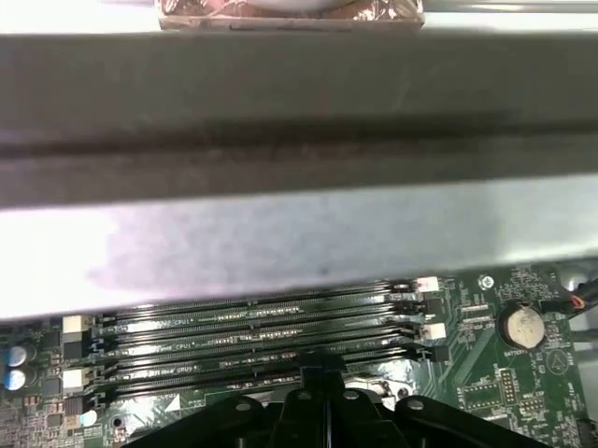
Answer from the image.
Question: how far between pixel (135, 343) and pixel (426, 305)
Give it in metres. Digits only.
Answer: 0.130

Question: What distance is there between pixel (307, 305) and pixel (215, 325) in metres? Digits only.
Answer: 0.043

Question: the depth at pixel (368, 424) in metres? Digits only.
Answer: 0.093

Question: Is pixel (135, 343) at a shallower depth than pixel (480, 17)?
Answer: yes

